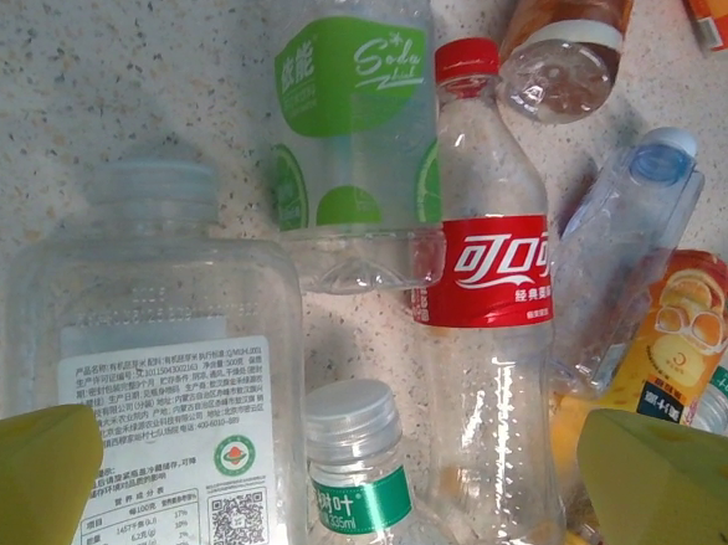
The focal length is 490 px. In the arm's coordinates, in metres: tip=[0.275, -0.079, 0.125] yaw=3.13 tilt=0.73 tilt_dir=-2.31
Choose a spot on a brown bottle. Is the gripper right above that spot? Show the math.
Brown bottle: pixel (562, 45)
Where the gripper would land: (233, 374)
Gap right in the image: about 0.153 m
Gap up in the image: about 0.139 m
Image right, in the arm's axes = (cos(yaw), sin(yaw)) = (cos(3.13), sin(3.13)) = (-1.000, 0.012)
Image up, in the arm's axes = (-sin(yaw), cos(yaw)) = (-0.012, -1.000)
Move = gap right * image right + gap up * image up = 0.153 * (-1.000, 0.012) + 0.139 * (-0.012, -1.000) = (-0.155, -0.137) m
New position = tip + move = (0.275, -0.079) + (-0.155, -0.137) = (0.120, -0.216) m
Length of the move = sqrt((-0.155)^2 + (-0.137)^2) = 0.207 m
Lined up (within 0.02 m)? 0.207 >= 0.02, so no
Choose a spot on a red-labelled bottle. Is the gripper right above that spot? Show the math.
Red-labelled bottle: pixel (487, 317)
Where the gripper would land: (233, 374)
Gap right in the image: about 0.107 m
Gap up in the image: about 0.014 m
Image right, in the arm's axes = (cos(yaw), sin(yaw)) = (cos(3.13), sin(3.13)) = (-1.000, 0.012)
Image up, in the arm's axes = (-sin(yaw), cos(yaw)) = (-0.012, -1.000)
Move = gap right * image right + gap up * image up = 0.107 * (-1.000, 0.012) + 0.014 * (-0.012, -1.000) = (-0.107, -0.013) m
New position = tip + move = (0.275, -0.079) + (-0.107, -0.013) = (0.168, -0.092) m
Length of the move = sqrt((-0.107)^2 + (-0.013)^2) = 0.108 m
Lined up (within 0.02 m)? 0.108 >= 0.02, so no
